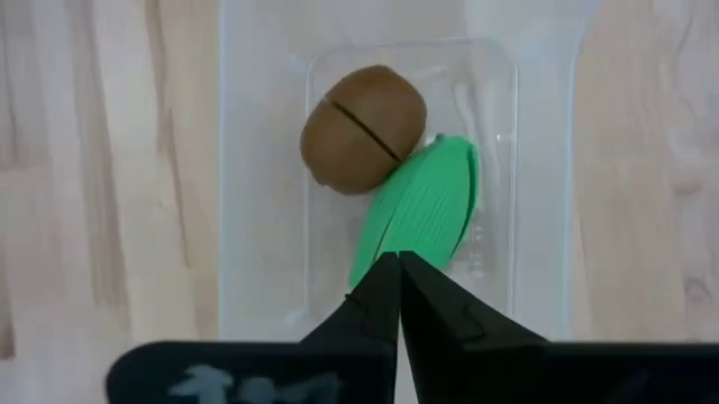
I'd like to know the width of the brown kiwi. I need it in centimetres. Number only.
6.6
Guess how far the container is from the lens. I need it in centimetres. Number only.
20.9
